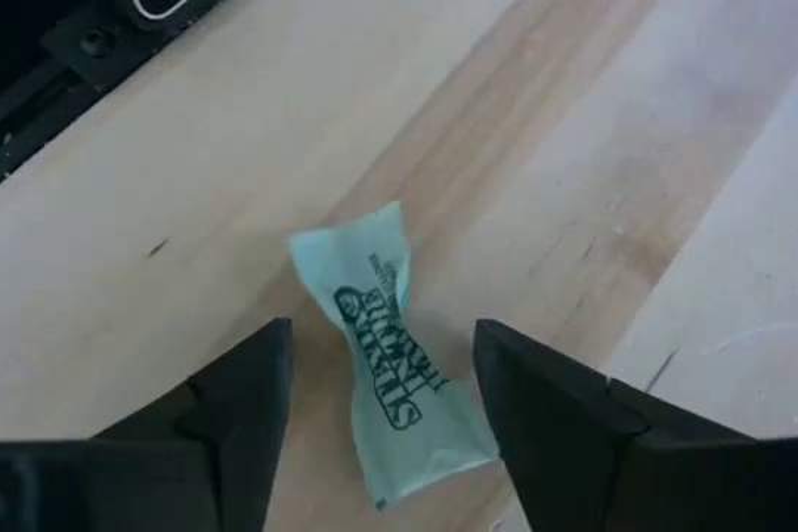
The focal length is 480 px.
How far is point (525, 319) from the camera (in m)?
0.109
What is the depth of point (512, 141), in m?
0.121
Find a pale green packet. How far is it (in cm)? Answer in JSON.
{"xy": [426, 441], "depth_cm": 9.6}
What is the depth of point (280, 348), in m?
0.094
